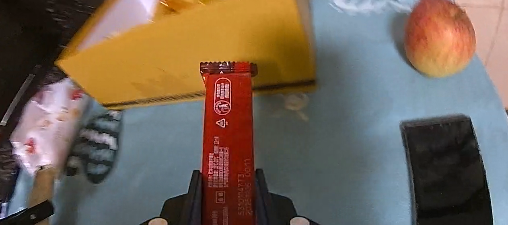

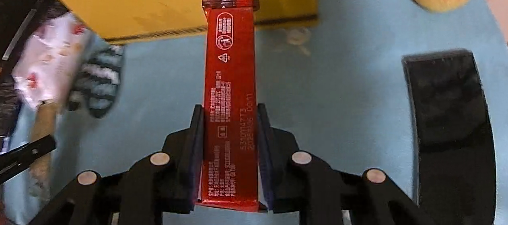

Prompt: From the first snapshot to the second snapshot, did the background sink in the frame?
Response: no

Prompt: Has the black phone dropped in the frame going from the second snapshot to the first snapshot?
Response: yes

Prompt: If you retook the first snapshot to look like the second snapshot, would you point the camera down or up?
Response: down

